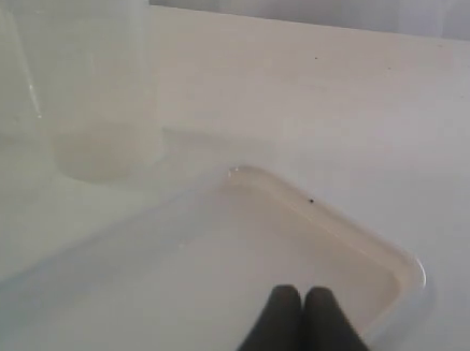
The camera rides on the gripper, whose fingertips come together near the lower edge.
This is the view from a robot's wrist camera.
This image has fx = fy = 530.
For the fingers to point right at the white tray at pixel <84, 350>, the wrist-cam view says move down.
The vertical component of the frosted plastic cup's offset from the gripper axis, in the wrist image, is 6.5 centimeters up.
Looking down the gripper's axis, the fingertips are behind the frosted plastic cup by 21.8 centimeters.
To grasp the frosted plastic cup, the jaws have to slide left.
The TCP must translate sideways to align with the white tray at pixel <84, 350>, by 10.6 centimeters to the left.
